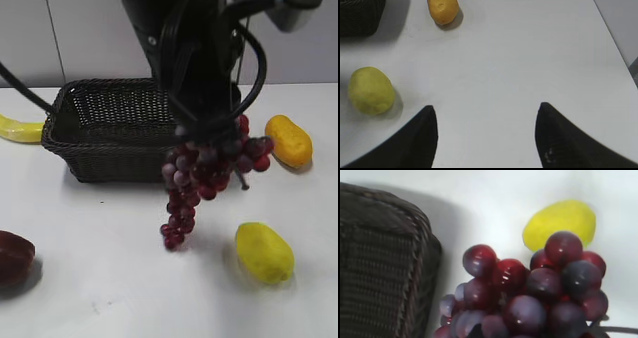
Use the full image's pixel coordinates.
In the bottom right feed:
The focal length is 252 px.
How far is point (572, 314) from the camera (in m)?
0.109
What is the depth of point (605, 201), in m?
0.326
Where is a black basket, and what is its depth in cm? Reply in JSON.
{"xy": [376, 294], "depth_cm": 38.5}
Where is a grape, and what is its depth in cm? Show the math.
Position in the image: (525, 309)
Edges: (513, 332), (537, 299)
Size in pixels = sqrt((537 - 513)^2 + (332 - 299)^2) = 41 px
True size: about 1.7 cm
Distance from the camera = focal length * true size / size in pixels = 252 * 1.7 / 41 = 10.4 cm
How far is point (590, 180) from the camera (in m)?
0.330
